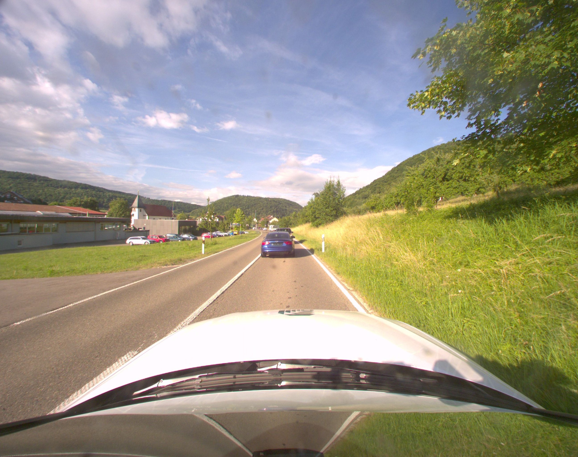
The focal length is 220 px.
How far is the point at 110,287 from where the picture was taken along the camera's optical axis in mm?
5919

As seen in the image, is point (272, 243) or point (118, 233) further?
point (118, 233)

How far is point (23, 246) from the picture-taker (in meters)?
31.5

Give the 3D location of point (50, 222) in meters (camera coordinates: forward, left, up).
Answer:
(35.96, 40.37, 0.71)

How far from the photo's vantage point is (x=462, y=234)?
22.2 feet

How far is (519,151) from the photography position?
5080 millimetres

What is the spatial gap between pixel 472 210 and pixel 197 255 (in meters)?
14.3

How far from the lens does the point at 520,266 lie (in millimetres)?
4403

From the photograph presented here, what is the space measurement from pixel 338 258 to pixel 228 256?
20.1 ft

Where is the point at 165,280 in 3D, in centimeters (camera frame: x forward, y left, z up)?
(651, 384, -158)

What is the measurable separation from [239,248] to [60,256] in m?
17.7

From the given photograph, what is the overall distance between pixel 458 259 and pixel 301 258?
6794mm

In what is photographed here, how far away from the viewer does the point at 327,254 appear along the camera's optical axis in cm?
1138

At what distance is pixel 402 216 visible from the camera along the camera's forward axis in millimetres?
14963

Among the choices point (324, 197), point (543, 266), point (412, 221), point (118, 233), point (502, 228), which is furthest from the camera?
point (118, 233)

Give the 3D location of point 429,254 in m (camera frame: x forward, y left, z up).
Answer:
(6.51, -4.11, -0.80)

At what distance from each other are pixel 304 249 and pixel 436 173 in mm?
23523

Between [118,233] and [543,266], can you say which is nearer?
[543,266]

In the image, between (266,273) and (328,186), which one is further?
(328,186)

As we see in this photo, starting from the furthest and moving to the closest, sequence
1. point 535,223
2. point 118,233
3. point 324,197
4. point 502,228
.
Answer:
point 118,233, point 324,197, point 502,228, point 535,223

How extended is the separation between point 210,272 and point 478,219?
9930mm

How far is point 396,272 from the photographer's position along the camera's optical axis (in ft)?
20.6

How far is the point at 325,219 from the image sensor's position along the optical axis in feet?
117
